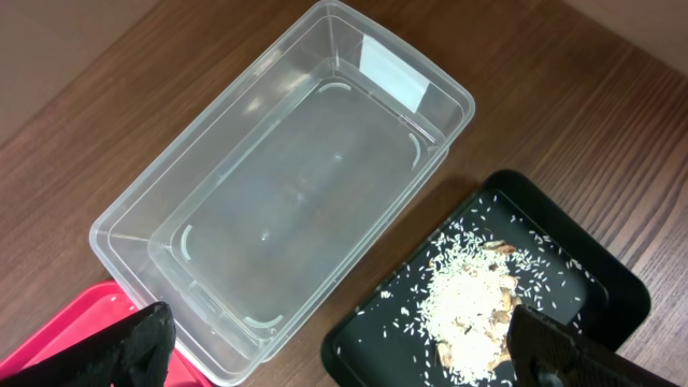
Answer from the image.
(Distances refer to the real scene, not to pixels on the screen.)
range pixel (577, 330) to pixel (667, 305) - 95 millimeters.
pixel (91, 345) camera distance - 67 millimeters.
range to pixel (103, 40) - 465 millimeters.
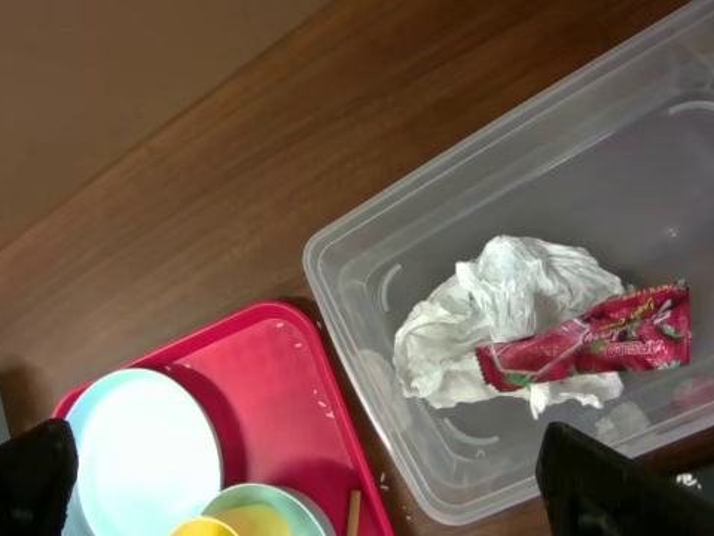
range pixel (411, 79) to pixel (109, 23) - 253 millimeters.
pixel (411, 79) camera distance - 429 millimeters.
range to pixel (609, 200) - 364 millimeters.
